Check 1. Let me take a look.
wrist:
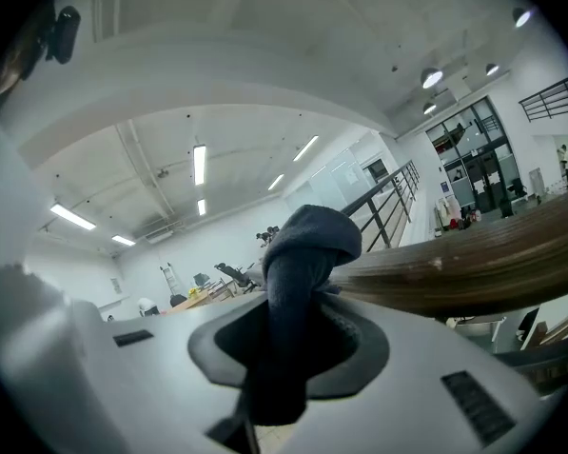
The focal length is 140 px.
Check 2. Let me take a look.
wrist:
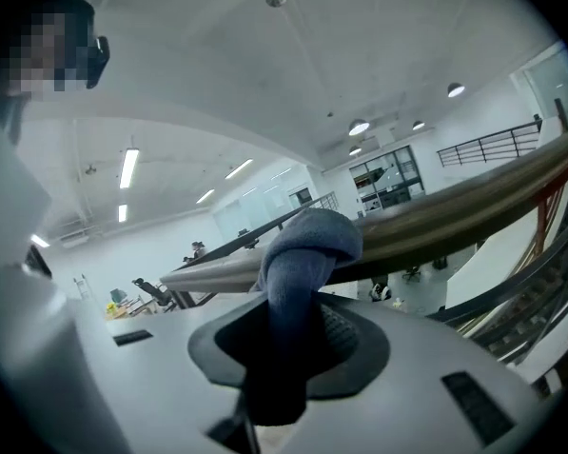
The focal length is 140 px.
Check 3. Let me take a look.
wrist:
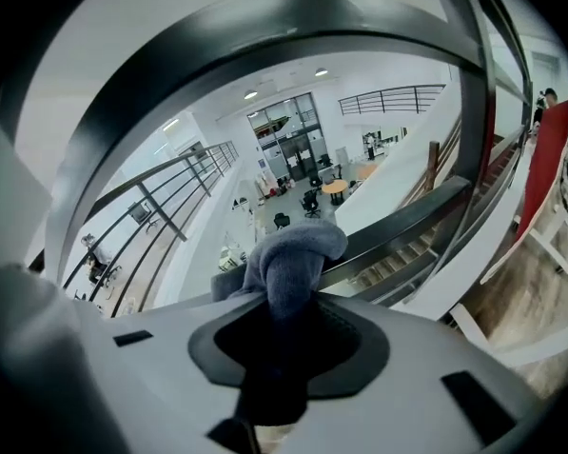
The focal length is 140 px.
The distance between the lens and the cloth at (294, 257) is eleven centimetres.
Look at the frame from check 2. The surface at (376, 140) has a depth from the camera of five hundred ten centimetres.
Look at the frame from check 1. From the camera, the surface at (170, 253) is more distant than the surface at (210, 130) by two hundred seventeen centimetres.
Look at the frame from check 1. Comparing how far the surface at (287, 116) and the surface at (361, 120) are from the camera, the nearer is the surface at (361, 120).
